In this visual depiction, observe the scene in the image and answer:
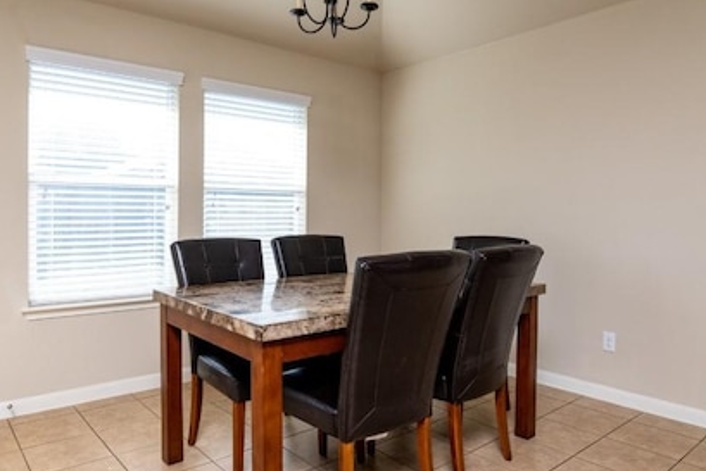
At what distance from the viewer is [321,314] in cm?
177

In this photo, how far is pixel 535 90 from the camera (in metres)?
3.66

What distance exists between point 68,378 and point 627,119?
3.70 metres

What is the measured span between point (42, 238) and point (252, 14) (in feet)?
6.52

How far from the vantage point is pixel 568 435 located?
2.83m

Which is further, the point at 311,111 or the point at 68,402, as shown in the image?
the point at 311,111

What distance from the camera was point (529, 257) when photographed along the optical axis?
2.25 m

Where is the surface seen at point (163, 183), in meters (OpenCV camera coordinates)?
(-1.27, -0.35, 3.44)

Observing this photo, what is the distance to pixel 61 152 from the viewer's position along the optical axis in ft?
9.91

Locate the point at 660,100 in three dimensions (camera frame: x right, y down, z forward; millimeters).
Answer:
(1756, -776, 3098)

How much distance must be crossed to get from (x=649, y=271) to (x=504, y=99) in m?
1.52

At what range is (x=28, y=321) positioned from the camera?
2924mm

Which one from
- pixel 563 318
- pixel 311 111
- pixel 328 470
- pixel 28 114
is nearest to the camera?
pixel 328 470

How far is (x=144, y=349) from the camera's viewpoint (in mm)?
3384

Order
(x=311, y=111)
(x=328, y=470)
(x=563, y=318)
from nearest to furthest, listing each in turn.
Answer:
(x=328, y=470), (x=563, y=318), (x=311, y=111)

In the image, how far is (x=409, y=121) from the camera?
4.53 metres

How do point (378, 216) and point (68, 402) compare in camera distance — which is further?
point (378, 216)

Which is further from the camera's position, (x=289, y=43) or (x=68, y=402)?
(x=289, y=43)

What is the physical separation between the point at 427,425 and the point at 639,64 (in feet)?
8.23

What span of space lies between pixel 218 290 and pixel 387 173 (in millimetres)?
2671

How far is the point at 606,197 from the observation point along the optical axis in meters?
3.33

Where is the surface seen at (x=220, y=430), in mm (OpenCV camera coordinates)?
(-715, 1041, 2783)

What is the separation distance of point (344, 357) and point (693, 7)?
2.80 meters
